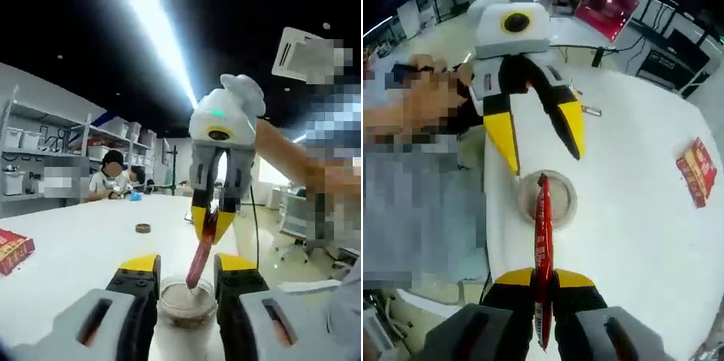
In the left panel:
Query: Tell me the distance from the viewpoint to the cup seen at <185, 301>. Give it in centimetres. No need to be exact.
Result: 13 cm
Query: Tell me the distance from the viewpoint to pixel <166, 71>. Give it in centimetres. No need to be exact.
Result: 211 cm
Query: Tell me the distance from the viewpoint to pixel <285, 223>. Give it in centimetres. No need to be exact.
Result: 182 cm
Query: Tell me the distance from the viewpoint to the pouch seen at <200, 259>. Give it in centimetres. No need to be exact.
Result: 15 cm
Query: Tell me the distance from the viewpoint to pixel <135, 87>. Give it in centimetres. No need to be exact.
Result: 256 cm
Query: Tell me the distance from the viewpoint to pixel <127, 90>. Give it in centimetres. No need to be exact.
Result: 261 cm
